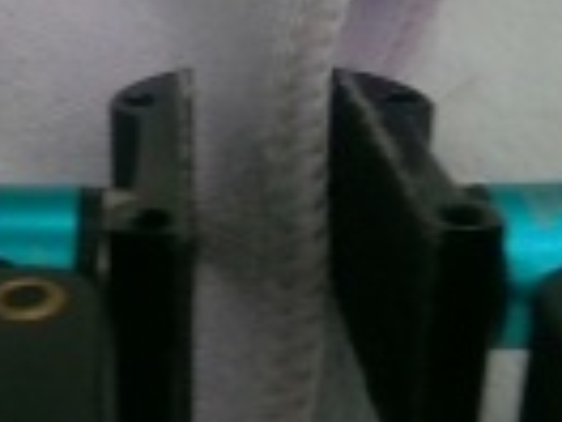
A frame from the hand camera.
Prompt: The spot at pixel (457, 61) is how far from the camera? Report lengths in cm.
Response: 12.0 cm

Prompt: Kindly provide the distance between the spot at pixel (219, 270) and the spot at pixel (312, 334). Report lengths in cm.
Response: 1.2 cm

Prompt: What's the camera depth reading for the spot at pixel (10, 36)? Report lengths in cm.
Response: 11.4 cm

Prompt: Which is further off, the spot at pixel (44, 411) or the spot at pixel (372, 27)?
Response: the spot at pixel (372, 27)

